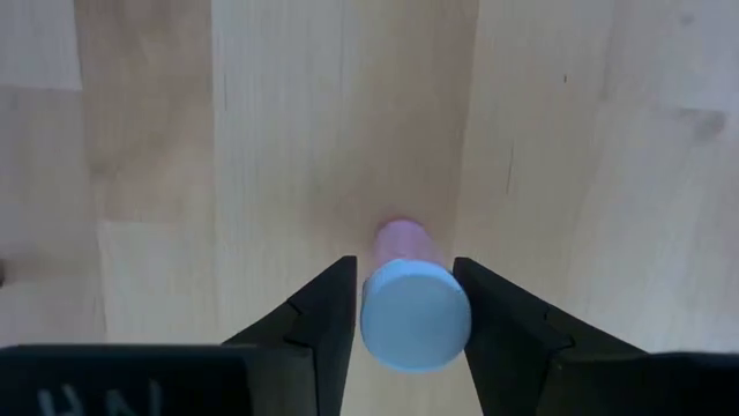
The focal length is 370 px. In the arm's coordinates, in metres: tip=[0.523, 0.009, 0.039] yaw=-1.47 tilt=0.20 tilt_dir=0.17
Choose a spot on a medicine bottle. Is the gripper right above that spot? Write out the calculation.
Medicine bottle: pixel (416, 314)
Spot straight below the gripper: (407, 276)
Offset right in the image ≈ -0.001 m
Offset up in the image ≈ 0.000 m
Image right, in the arm's axes = (cos(yaw), sin(yaw)) = (cos(-1.47), sin(-1.47)) = (0.101, -0.995)
Image up, in the arm's axes = (-sin(yaw), cos(yaw)) = (0.995, 0.101)
Move = offset right × image right + offset up × image up = -0.001 × (0.101, -0.995) + 0.000 × (0.995, 0.101) = (0.000, 0.001) m
New position = tip + move = (0.523, 0.009) + (0.000, 0.001) = (0.523, 0.010) m
Distance to move = √(0.000² + 0.001²) = 0.001 m
Lined up (within 0.02 m)? 0.001 < 0.02, so yes
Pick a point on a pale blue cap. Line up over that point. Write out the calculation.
Pale blue cap: pixel (372, 324)
Spot straight below the gripper: (407, 276)
Offset right in the image ≈ -0.010 m
Offset up in the image ≈ -0.002 m
Image right, in the arm's axes = (cos(yaw), sin(yaw)) = (cos(-1.47), sin(-1.47)) = (0.101, -0.995)
Image up, in the arm's axes = (-sin(yaw), cos(yaw)) = (0.995, 0.101)
Move = offset right × image right + offset up × image up = -0.010 × (0.101, -0.995) + (-0.002) × (0.995, 0.101) = (-0.003, 0.010) m
New position = tip + move = (0.523, 0.009) + (-0.003, 0.010) = (0.520, 0.019) m
Distance to move = √((-0.003)² + 0.010²) = 0.010 m
Lined up already (within 0.02 m)? 0.010 < 0.02, so yes
